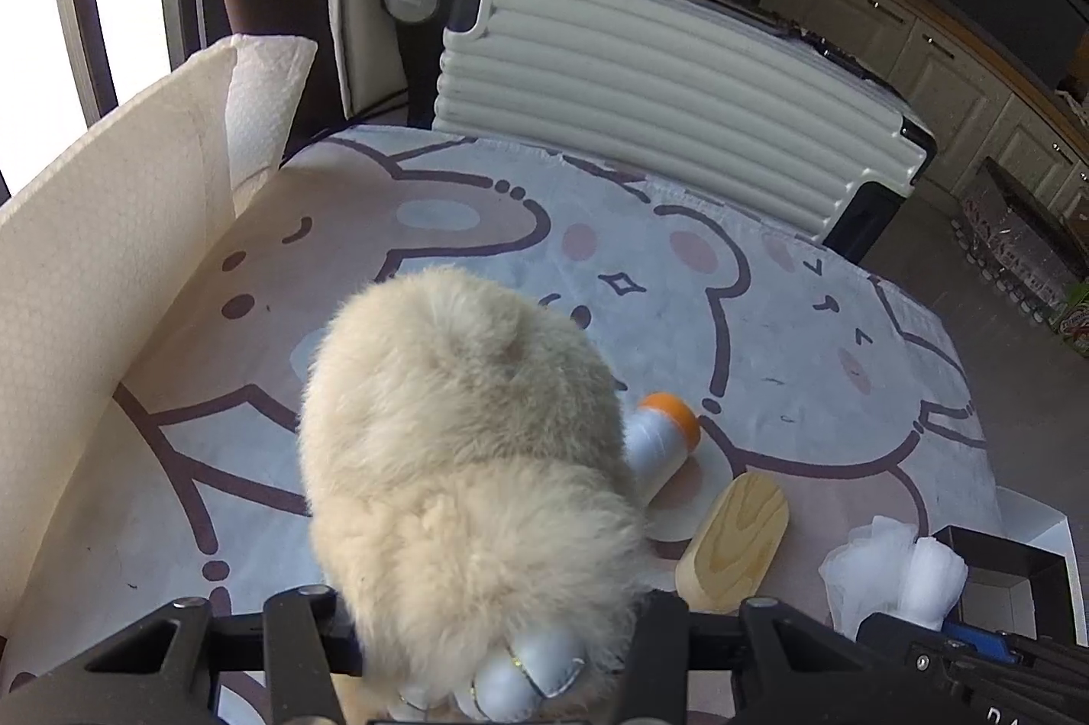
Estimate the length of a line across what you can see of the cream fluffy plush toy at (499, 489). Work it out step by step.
Physical size ≈ 6.6 cm
Edges: (311, 524), (626, 467)
Apparent size = √((626 - 311)² + (524 - 467)²) = 320 px
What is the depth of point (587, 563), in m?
0.10
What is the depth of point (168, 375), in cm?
33.6
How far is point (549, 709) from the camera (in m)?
0.09
